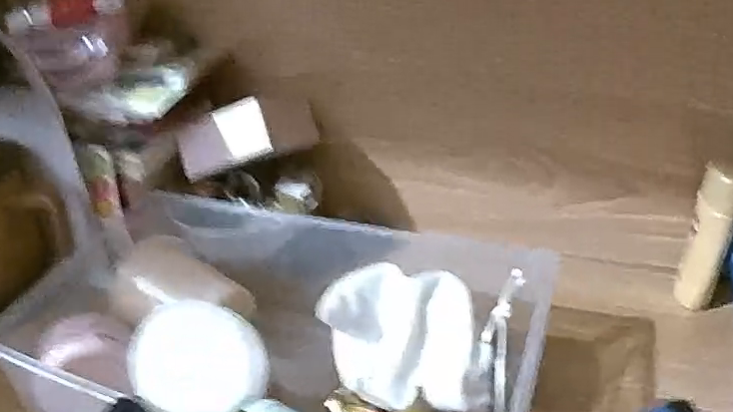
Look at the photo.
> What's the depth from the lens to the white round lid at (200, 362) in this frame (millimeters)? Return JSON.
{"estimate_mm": 275}
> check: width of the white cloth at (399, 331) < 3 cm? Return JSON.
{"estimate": false}
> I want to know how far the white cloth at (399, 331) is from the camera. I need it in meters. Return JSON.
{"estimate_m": 0.274}
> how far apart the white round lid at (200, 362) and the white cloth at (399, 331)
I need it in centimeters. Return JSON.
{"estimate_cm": 9.4}
